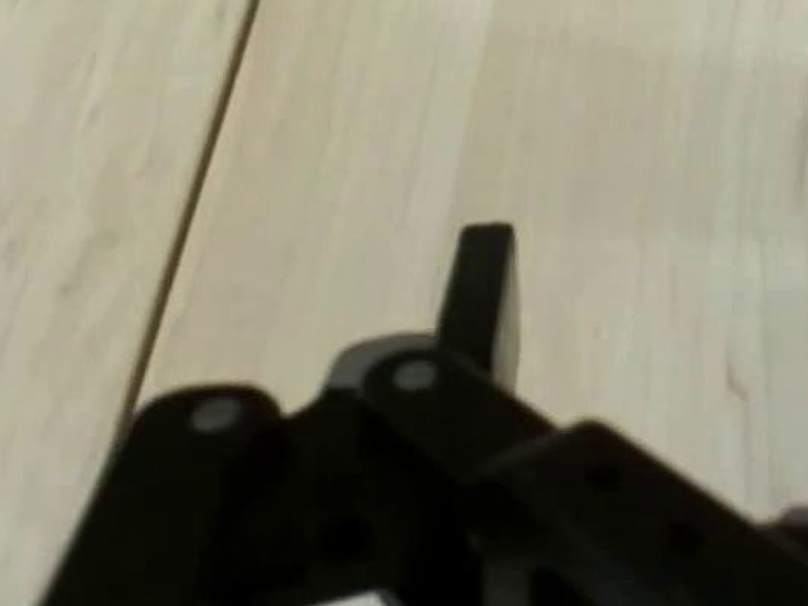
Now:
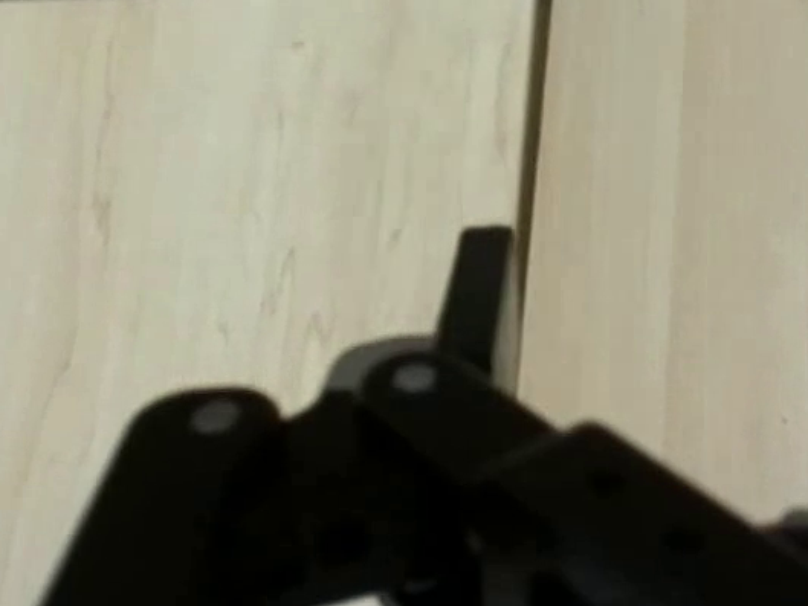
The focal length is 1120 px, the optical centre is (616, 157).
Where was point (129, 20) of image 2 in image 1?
out of view
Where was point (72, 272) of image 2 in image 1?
out of view
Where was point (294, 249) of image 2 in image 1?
out of view
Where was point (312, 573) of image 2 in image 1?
on the gripper
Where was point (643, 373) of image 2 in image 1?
[310, 269]
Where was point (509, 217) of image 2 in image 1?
[210, 96]
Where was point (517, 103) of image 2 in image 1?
out of view
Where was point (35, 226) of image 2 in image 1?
out of view
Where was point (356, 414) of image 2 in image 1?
on the gripper
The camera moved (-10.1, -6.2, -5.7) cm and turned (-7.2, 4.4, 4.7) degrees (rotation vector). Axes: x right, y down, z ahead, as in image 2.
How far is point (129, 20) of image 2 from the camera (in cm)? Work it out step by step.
In image 1: out of view, so can't triangulate
Depth by eye ≈ 40.7 cm
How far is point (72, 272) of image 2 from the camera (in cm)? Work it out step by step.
In image 1: out of view, so can't triangulate
Depth by eye ≈ 38.9 cm
